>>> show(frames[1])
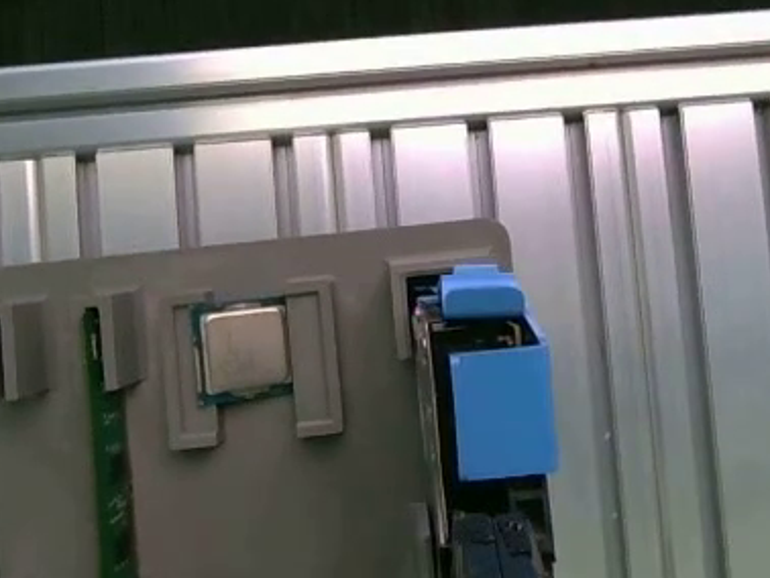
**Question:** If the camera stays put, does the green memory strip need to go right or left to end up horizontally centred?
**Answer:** right

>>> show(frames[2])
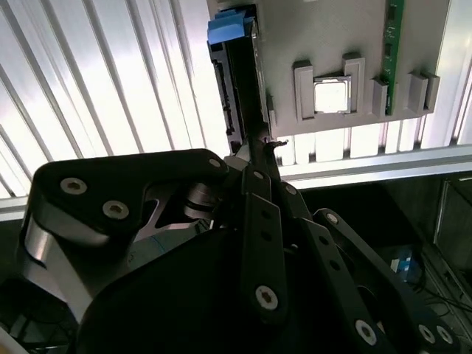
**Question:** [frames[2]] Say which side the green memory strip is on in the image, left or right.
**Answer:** right

